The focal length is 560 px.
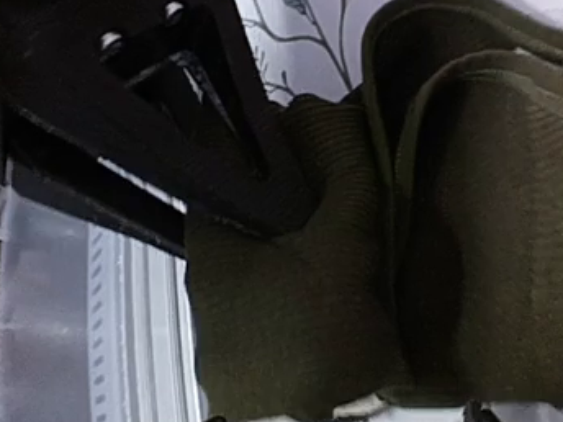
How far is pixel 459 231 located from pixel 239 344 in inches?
2.18

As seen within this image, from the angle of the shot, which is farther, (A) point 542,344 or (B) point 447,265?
(B) point 447,265

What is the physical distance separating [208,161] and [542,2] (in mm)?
90

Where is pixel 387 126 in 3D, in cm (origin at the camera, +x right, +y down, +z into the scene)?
(2.7, -2.2, 14.2)

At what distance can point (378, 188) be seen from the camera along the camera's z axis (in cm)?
13.6

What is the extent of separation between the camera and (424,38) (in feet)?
0.456

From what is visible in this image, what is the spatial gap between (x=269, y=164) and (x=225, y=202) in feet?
0.052

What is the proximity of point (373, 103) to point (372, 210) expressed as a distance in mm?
30

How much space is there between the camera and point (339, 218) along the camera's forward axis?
130 mm

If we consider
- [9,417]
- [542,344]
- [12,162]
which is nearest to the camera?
[542,344]

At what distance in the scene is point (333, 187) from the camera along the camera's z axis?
13.5cm

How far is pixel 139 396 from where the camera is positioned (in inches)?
10.10

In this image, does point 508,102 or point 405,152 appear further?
point 405,152

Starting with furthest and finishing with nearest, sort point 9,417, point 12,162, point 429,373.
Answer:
point 9,417
point 12,162
point 429,373

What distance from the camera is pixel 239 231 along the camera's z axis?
5.22 inches

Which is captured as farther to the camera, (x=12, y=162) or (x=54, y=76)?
(x=12, y=162)

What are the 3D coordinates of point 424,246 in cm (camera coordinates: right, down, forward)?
(3.4, 0.9, 13.1)

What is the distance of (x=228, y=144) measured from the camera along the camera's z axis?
14.1cm

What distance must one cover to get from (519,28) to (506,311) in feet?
0.222

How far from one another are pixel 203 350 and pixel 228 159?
0.047 meters

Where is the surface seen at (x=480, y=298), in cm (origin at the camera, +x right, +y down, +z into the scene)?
(4.2, 2.0, 11.4)

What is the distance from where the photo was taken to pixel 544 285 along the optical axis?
0.330 ft

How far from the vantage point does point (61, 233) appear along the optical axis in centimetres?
41.8
